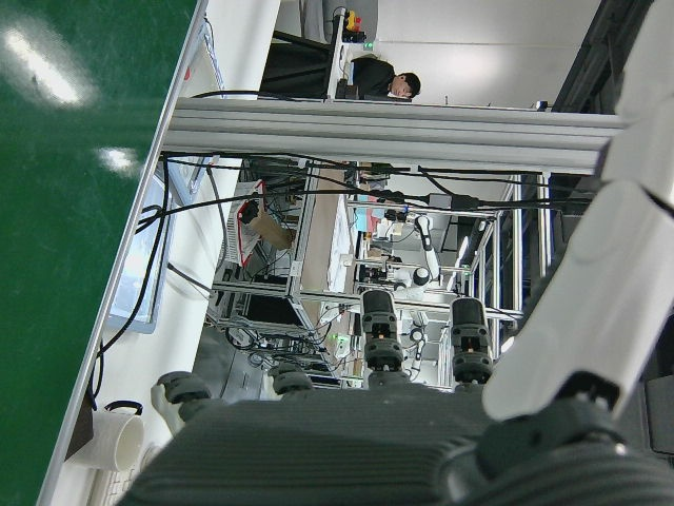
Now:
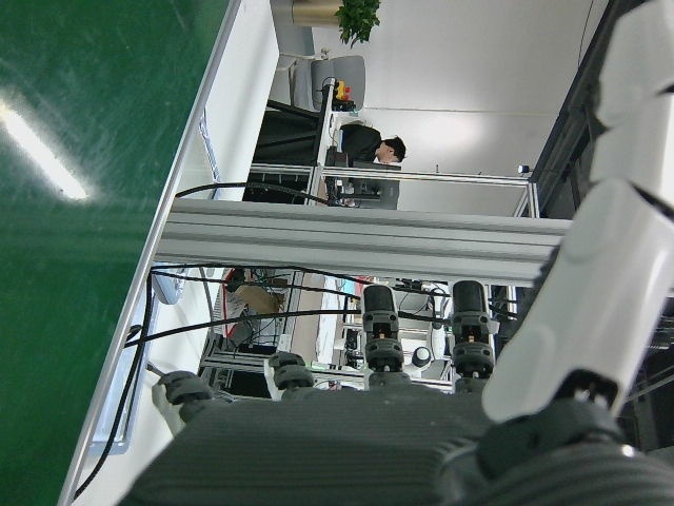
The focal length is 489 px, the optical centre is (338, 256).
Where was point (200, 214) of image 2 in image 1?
[208, 110]
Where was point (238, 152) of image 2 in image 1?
[246, 77]
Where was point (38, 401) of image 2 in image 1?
[94, 201]
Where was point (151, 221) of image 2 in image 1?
[165, 97]
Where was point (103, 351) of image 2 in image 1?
[134, 185]
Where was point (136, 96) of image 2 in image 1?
out of view
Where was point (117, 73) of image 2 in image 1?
out of view
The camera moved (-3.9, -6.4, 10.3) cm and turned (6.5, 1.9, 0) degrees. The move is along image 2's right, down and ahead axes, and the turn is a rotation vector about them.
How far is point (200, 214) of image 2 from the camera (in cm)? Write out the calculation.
Match in image 1: (208, 110)
Lens distortion: small
Corrected for the turn = (208, 110) rotated by (-6.5, -1.9, 0) degrees = (194, 168)
Disparity in y = 168 − 214 = -46 px
Pixels from centre = 168 − 256 = -88 px
Depth = (focal length × move down − pixels from centre × move ahead) / disparity = (489 × (-6.4) − (-88) × 10.3) / (-46) = (-3129.6 − (-906.4)) / (-46) = -2223.2 / (-46) = 48.3 cm
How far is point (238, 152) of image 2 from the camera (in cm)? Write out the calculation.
Match in image 1: (246, 77)
Lens distortion: small
Corrected for the turn = (246, 77) rotated by (-6.5, -1.9, 0) degrees = (233, 137)
Disparity in y = 137 − 152 = -15 px
Pixels from centre = 137 − 256 = -119 px
Depth = (focal length × move down − pixels from centre × move ahead) / disparity = (489 × (-6.4) − (-119) × 10.3) / (-15) = (-3129.6 − (-1225.7)) / (-15) = -1903.9 / (-15) = 126.9 cm
